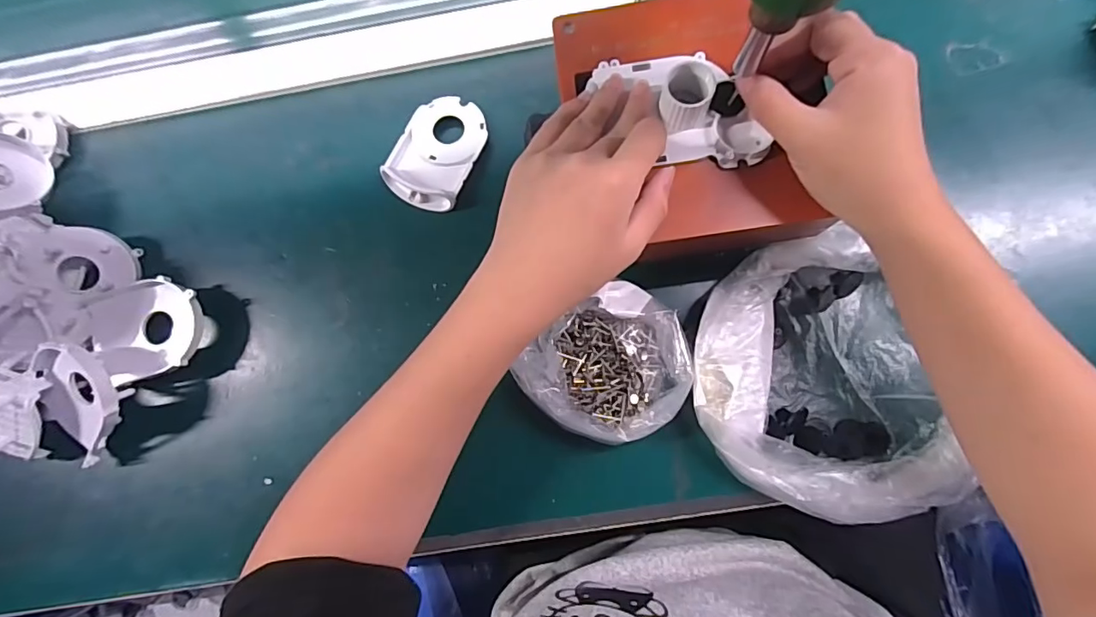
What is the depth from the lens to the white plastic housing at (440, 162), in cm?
37.2
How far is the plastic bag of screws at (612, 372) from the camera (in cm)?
33.2
